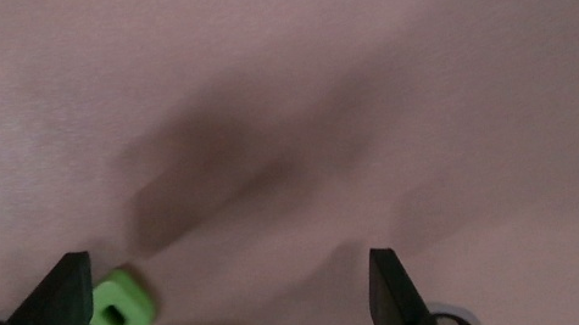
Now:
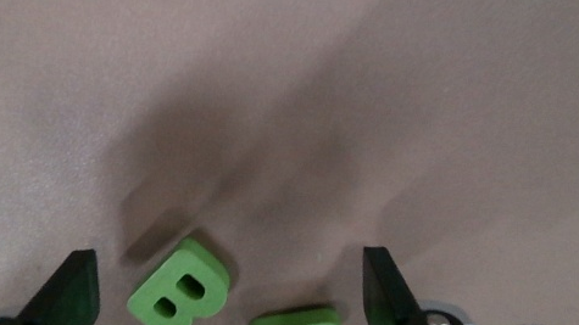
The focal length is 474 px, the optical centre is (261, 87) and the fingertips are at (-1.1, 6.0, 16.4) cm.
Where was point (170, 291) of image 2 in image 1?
[94, 319]
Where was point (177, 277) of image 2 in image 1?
[102, 307]
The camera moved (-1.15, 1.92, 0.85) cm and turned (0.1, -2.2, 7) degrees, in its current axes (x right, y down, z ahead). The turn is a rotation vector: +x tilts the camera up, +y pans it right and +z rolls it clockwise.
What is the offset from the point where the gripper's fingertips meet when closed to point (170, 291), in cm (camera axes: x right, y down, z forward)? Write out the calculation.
In image 1: (94, 319)
Lens distortion: small
Corrected for the turn = (94, 319) rotated by (-0.1, 2.2, -7) degrees = (143, 335)
Parallax in y = 335 - 291 = 44 px
Pixels from centre = 335 - 87 = 248 px
Depth = (focal length * move down - pixels from centre * move ahead) / parallax = (474 * 1.92 - 248 * 0.85) / 44 = (910.08 - 210.8) / 44 = 699.28 / 44 = 15.9 cm
Right of the camera = (x - centre x) * depth / focal length = (170 - 261) * 15.9 / 474 = -3.1 cm
Down from the camera = (y - centre y) * depth / focal length = (291 - 87) * 15.9 / 474 = 6.8 cm
Offset = (right, down, depth) - fingertips = (-3.1, 6.8, 15.9) - (-1.1, 6.0, 16.4) = (-2.0, 0.8, -0.5) cm
If I closed now, would that point be between the fingertips? maybe
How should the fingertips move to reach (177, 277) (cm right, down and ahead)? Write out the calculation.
In image 1: (102, 307)
Lens distortion: small
Corrected for the turn = (102, 307) rotated by (-0.1, 2.2, -7) degrees = (149, 322)
Parallax in y = 322 - 277 = 45 px
Pixels from centre = 322 - 87 = 235 px
Depth = (focal length * move down - pixels from centre * move ahead) / parallax = (474 * 1.92 - 235 * 0.85) / 45 = (910.08 - 199.75) / 45 = 710.33 / 45 = 15.8 cm
Right of the camera = (x - centre x) * depth / focal length = (177 - 261) * 15.8 / 474 = -2.8 cm
Down from the camera = (y - centre y) * depth / focal length = (277 - 87) * 15.8 / 474 = 6.3 cm
Offset = (right, down, depth) - fingertips = (-2.8, 6.3, 15.8) - (-1.1, 6.0, 16.4) = (-1.7, 0.3, -0.6) cm
If I closed now, would that point be between the fingertips? yes
